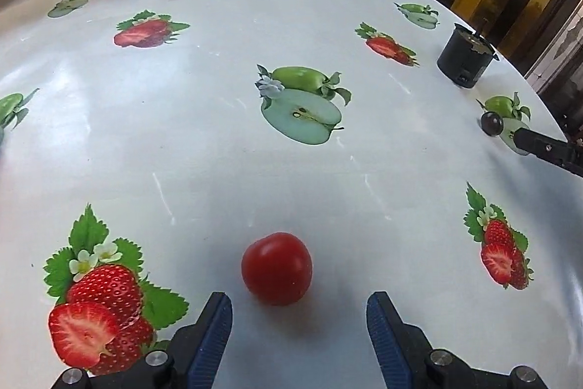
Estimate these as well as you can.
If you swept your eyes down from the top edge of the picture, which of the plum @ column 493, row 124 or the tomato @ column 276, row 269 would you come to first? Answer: The plum
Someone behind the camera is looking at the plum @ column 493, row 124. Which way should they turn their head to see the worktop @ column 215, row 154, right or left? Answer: Left
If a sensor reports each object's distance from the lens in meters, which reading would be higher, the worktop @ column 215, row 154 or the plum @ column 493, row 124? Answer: The plum
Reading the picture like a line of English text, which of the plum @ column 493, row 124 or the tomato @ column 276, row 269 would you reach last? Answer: The plum
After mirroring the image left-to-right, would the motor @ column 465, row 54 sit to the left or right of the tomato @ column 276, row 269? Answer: Left
